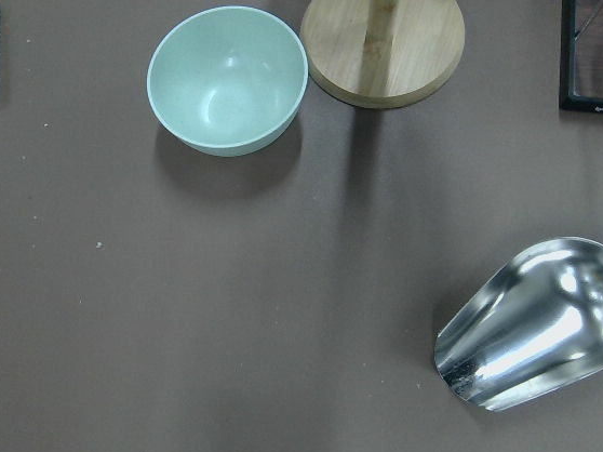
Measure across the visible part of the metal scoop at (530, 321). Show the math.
Physical size ≈ 9.4 cm
Endpoints: (507, 264), (557, 388)
Size in pixels = sqrt((557 - 507)^2 + (388 - 264)^2) = 134 px
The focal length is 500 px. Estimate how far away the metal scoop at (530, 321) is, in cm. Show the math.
Depth = focal length * physical size / size in pixels = 500 * 9.4 / 134 = 35.1 cm
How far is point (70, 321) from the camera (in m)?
0.429
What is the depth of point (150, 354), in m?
0.415
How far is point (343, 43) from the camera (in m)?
0.456
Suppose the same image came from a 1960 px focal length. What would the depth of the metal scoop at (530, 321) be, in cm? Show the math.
Depth = focal length * physical size / size in pixels = 1960 * 9.4 / 134 = 137.5 cm
